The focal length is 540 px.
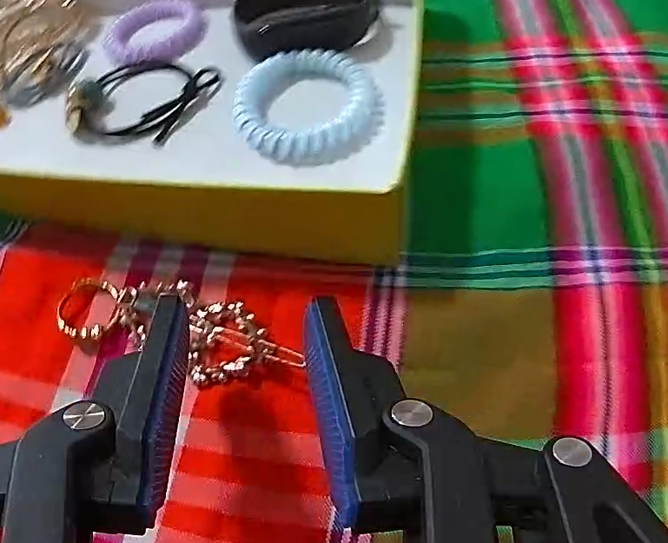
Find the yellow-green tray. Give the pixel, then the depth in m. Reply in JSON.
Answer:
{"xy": [159, 205], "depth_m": 0.145}

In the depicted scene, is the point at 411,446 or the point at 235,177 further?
the point at 235,177

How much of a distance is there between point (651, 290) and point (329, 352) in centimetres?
10.3

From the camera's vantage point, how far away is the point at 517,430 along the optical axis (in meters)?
0.127

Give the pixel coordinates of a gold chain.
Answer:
(211,335)

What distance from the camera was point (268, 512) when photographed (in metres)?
0.122

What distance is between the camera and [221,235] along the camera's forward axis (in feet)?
0.504

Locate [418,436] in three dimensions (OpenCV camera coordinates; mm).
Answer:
(14, 26, 80)

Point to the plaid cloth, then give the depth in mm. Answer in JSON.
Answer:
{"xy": [592, 135], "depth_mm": 171}

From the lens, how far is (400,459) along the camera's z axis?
0.081 meters

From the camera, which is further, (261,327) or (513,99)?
(513,99)

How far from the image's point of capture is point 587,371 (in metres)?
0.132

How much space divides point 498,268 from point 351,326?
0.045 m

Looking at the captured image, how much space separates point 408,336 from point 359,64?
108mm

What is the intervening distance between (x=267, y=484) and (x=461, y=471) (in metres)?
0.067

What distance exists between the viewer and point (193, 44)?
22.1 centimetres

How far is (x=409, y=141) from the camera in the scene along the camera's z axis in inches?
5.27

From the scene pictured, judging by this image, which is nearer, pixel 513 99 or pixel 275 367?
pixel 275 367

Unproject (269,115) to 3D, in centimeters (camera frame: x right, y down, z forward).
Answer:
(-2.3, -5.7, 19.1)

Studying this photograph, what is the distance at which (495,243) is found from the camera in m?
0.155
